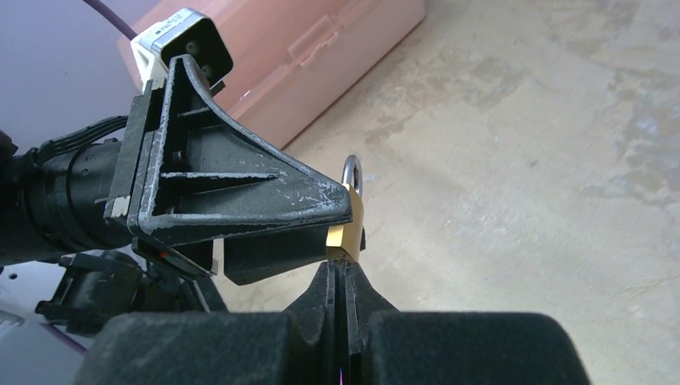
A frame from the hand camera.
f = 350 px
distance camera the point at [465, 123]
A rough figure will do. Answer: 44 centimetres.
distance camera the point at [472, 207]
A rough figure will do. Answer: 38 centimetres.
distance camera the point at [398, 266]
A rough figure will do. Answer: 38 centimetres.
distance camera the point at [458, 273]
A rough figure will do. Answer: 35 centimetres.
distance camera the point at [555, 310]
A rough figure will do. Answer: 30 centimetres.
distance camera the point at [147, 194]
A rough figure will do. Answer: 14 centimetres.
